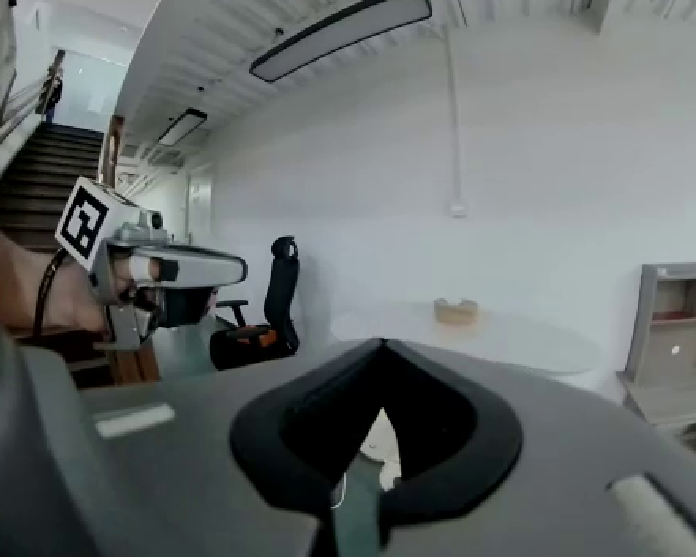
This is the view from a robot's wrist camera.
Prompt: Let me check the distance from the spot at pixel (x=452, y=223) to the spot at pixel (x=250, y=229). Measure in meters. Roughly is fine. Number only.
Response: 2.08

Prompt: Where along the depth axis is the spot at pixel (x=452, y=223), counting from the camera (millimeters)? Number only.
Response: 1255

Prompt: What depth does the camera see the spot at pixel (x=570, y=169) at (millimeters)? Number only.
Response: 809

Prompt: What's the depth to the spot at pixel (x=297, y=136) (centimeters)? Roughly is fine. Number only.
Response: 190

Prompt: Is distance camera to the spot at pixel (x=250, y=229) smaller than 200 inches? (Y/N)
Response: Y

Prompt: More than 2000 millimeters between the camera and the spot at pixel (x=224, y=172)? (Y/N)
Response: Y

